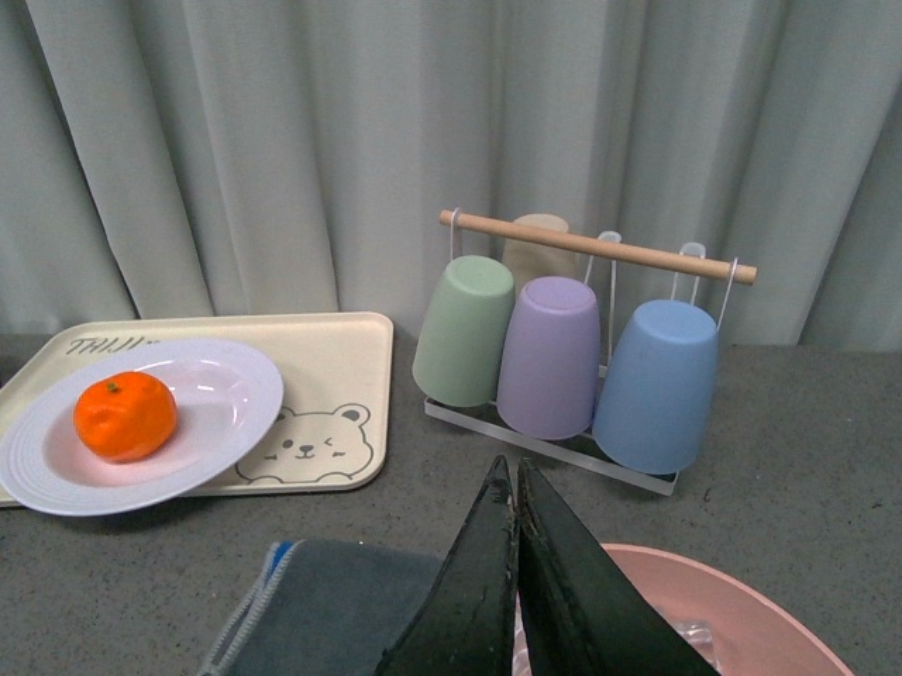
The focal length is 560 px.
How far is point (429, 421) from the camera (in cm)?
51.1
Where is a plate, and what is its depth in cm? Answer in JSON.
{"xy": [213, 424], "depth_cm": 49.3}
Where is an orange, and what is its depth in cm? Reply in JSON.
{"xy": [124, 414], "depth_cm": 42.9}
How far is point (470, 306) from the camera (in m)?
0.40
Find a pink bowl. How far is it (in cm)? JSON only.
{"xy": [733, 620], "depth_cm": 25.4}
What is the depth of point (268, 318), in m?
0.64
